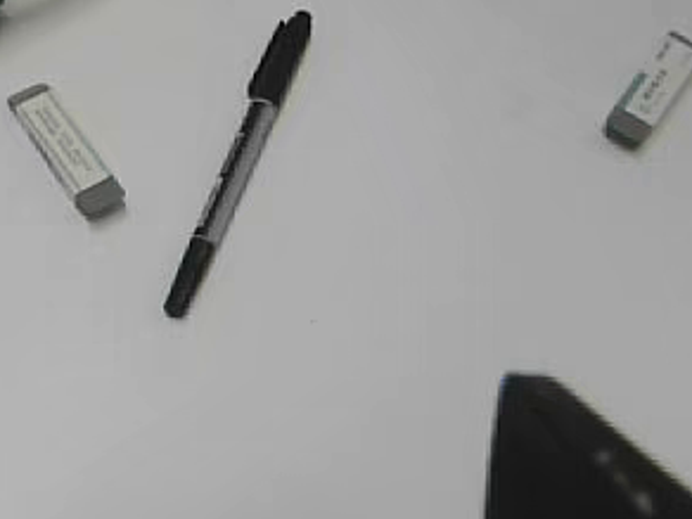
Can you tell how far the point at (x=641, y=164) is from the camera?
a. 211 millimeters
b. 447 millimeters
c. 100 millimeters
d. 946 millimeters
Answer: b
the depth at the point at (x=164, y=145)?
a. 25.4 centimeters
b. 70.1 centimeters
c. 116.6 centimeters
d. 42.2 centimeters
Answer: d
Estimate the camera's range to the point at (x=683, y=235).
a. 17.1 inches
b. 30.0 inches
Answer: a
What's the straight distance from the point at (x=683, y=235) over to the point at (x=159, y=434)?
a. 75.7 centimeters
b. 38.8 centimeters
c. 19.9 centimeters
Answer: c
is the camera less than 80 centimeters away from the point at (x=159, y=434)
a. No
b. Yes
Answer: b
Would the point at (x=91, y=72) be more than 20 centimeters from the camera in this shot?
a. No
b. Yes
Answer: b
